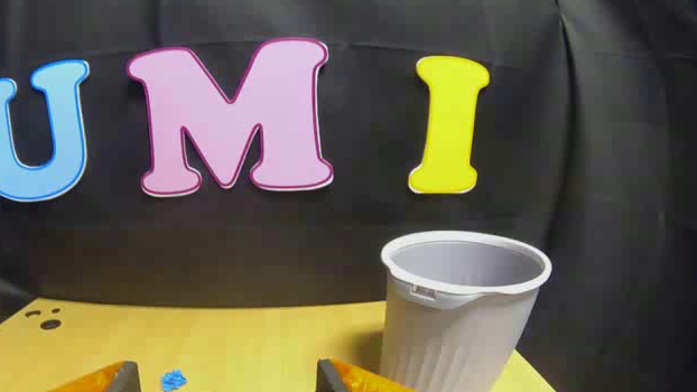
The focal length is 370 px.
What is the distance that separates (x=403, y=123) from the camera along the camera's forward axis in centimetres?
68.3

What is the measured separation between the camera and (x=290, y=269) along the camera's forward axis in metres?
0.718

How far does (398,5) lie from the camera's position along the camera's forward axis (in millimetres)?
609

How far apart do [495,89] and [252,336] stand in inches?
29.99

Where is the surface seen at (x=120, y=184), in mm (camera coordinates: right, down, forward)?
(-422, -30, 574)

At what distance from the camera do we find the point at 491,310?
13.32 inches

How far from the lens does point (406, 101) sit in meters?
0.671

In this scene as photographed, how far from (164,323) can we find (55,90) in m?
0.587

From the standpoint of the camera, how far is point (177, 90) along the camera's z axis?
0.549 meters

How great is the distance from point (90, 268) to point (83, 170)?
0.254 m

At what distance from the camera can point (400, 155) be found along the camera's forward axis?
70.0 cm

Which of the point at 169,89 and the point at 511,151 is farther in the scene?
the point at 511,151

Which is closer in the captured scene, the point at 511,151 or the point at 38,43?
the point at 38,43

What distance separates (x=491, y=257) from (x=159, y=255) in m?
0.612

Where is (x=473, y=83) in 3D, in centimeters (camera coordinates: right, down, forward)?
(27.7, -25.7, 68.9)

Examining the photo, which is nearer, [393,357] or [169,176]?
[393,357]

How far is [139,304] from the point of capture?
668mm

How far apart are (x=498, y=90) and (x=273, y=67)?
0.477 meters

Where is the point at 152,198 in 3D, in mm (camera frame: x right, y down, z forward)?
(-363, 4, 599)

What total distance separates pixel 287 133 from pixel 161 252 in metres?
0.367

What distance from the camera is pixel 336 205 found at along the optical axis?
2.290 ft
